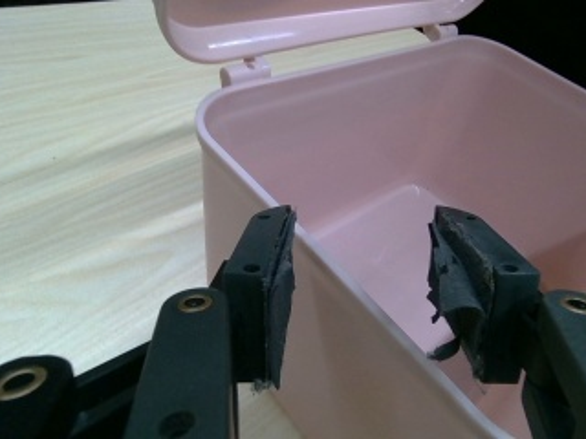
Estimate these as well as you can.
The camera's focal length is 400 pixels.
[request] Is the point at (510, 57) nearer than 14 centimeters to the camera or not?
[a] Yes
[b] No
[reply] b
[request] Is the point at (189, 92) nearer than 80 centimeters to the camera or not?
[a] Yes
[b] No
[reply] a
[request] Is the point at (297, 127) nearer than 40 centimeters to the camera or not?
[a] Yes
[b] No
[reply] a
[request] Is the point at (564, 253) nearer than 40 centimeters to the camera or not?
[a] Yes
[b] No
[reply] a
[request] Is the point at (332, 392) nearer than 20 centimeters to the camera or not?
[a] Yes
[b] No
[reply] a
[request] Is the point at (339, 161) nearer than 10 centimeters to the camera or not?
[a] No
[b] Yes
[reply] a
